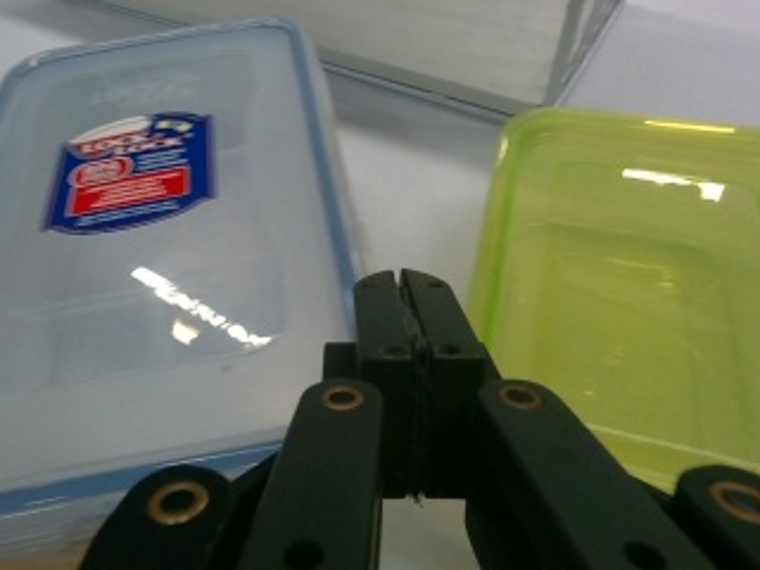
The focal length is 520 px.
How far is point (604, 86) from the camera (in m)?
0.289
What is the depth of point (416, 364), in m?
0.081
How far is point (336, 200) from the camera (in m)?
0.149
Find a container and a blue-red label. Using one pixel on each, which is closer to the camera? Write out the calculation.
Container: at (663, 295), depth ≈ 20.5 cm
Blue-red label: at (134, 172), depth ≈ 16.1 cm
Comparison: 16.1 < 20.5
Answer: blue-red label
